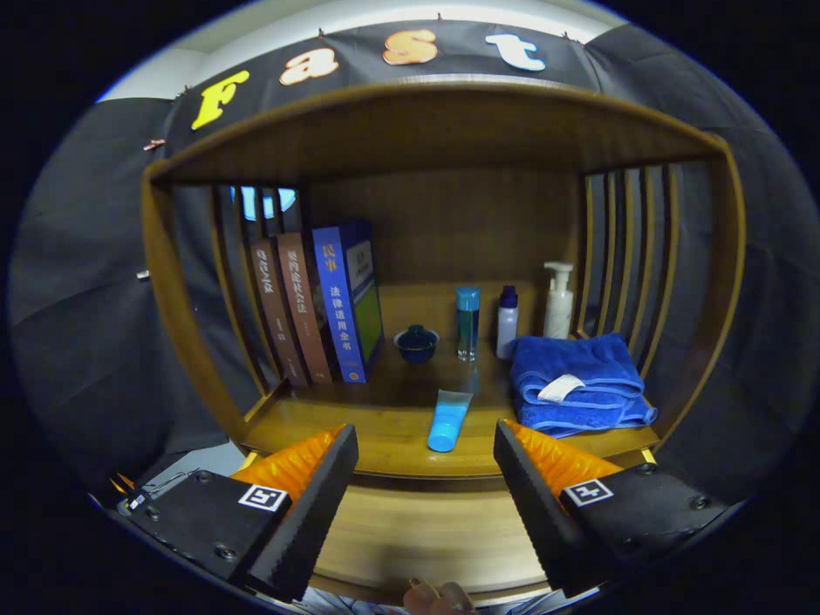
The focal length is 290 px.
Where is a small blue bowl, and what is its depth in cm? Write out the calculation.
Position in the image: (416, 341)
Edges: (400, 354), (436, 333)
Size in pixels = sqrt((436 - 400)**2 + (354 - 333)**2) = 42 px
Physical size ~ 7.1 cm
Distance from the camera = focal length * physical size / size in pixels = 290 * 7.1 / 42 = 49.0 cm
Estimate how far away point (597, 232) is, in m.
0.422
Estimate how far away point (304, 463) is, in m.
0.095
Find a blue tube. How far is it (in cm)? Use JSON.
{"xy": [451, 406], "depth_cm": 34.5}
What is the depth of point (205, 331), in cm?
94.3
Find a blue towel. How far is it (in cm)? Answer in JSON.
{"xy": [603, 404], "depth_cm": 25.9}
